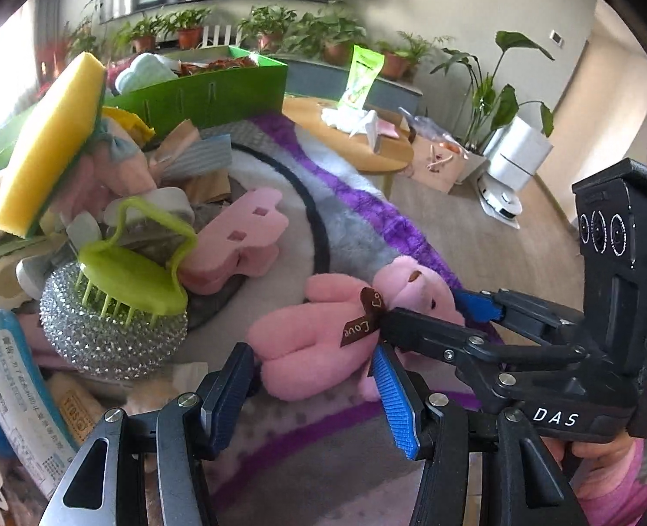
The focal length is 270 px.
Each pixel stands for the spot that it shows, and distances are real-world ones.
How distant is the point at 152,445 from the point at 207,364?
0.065 metres

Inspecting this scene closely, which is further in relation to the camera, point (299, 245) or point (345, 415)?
point (299, 245)

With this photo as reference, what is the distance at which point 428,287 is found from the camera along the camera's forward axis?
0.129 meters

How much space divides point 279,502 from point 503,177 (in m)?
1.791

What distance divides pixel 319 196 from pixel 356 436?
0.173m

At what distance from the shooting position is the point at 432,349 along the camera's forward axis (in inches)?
4.17

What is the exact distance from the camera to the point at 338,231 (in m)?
0.195

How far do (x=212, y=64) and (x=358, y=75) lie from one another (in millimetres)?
459

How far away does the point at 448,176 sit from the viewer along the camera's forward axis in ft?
4.028

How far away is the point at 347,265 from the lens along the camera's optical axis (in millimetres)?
177

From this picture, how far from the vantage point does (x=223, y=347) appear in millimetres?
129

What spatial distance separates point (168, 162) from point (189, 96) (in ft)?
0.402

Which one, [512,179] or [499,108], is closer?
[499,108]

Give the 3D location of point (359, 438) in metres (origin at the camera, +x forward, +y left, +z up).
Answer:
(0.114, -0.019, -0.089)

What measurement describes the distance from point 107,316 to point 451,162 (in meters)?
1.407

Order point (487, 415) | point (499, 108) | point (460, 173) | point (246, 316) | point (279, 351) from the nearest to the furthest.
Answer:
point (487, 415) → point (279, 351) → point (246, 316) → point (499, 108) → point (460, 173)

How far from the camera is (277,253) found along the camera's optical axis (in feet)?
0.558

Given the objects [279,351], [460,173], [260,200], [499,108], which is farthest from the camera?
[460,173]

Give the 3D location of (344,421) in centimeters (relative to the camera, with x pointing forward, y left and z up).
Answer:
(11.9, -1.1, -8.0)

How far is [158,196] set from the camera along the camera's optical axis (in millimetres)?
120

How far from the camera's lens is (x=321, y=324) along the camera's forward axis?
121 mm

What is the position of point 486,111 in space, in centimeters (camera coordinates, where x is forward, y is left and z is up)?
(103.1, -83.9, 78.9)

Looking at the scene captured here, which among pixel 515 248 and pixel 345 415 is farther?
pixel 515 248
